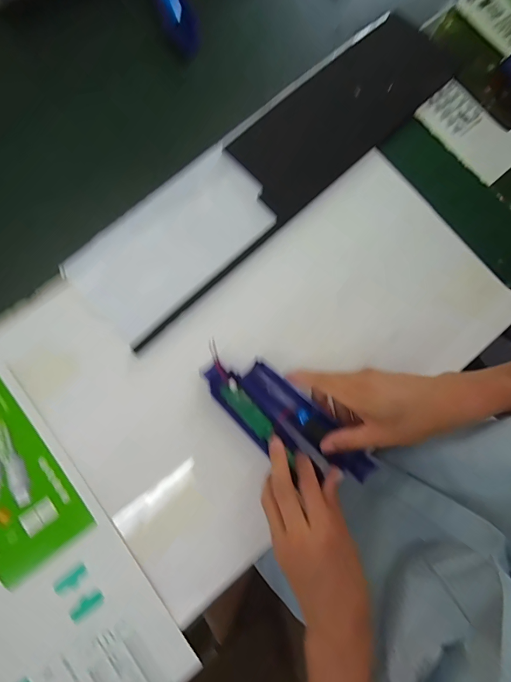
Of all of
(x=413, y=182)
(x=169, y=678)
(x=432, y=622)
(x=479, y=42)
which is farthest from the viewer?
(x=479, y=42)

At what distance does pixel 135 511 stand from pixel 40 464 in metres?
0.113

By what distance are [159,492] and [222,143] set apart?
43.3cm

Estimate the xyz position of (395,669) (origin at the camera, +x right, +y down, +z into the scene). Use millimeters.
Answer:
(111, 260, 280)

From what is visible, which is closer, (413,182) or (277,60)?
(413,182)

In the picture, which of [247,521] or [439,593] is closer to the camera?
[439,593]

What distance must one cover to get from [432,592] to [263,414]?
0.211 meters

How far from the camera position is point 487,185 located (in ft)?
1.602

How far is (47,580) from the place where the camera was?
0.350m

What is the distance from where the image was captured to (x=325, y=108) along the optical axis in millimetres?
480

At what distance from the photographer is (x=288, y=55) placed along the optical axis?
58.7cm

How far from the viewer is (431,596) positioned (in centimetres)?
29.8

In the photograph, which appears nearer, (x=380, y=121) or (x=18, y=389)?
(x=18, y=389)

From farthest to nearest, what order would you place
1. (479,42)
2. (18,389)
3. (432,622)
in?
(479,42)
(18,389)
(432,622)

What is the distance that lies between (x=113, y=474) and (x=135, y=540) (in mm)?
71

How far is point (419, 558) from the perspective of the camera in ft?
1.118

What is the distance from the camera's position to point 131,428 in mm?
388

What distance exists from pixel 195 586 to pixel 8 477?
225 millimetres

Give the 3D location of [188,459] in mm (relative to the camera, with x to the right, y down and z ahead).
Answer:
(-73, 130, 387)

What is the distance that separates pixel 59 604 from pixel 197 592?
0.134m

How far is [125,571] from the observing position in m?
0.355

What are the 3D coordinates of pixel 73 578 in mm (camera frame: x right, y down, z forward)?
(-180, 235, 350)

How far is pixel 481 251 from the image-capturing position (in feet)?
1.508
